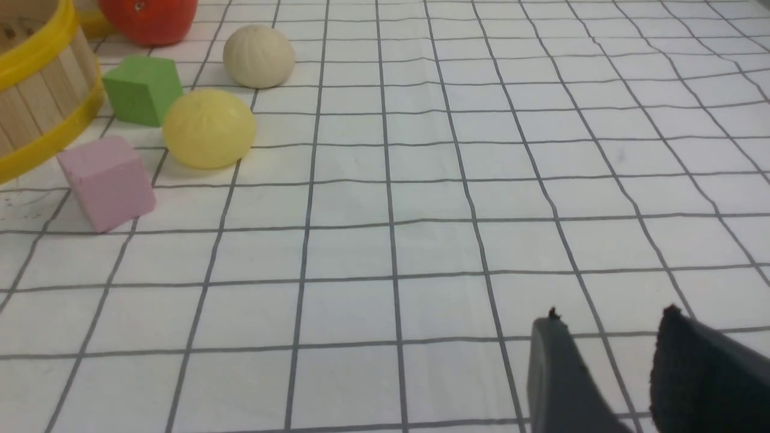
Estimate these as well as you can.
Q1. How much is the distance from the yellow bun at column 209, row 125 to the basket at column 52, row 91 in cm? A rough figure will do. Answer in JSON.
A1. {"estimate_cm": 11}

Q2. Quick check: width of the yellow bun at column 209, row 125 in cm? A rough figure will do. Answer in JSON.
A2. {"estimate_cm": 5}

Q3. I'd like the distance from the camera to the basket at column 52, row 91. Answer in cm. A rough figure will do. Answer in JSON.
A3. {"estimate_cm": 34}

